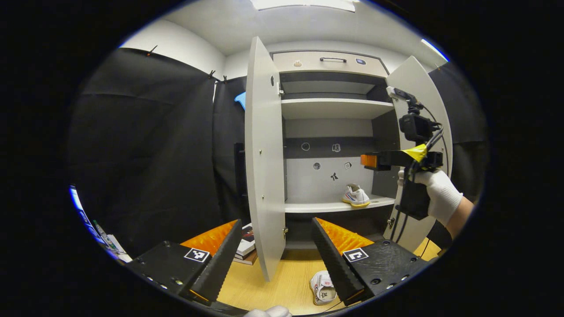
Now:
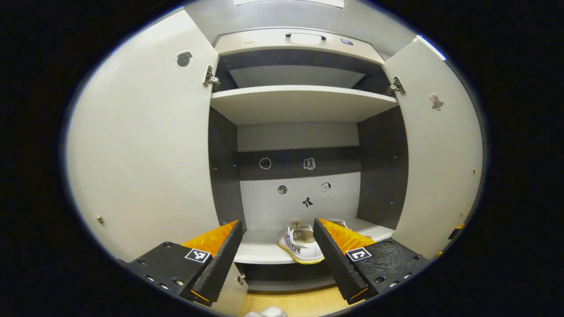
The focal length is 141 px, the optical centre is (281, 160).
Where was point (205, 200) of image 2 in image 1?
hidden
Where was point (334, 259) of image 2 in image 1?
on the gripper
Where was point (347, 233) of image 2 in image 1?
on the gripper
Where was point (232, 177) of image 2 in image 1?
hidden
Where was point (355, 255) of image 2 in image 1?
on the gripper
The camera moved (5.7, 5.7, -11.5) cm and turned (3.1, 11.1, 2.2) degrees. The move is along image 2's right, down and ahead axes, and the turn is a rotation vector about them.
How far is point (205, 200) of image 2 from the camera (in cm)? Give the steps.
Same point in image 1: hidden, so can't triangulate
Estimated depth ≈ 21.1 cm
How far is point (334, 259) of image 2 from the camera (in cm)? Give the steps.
Same point in image 1: it moves with the camera, so can't triangulate
Estimated depth ≈ 7.3 cm
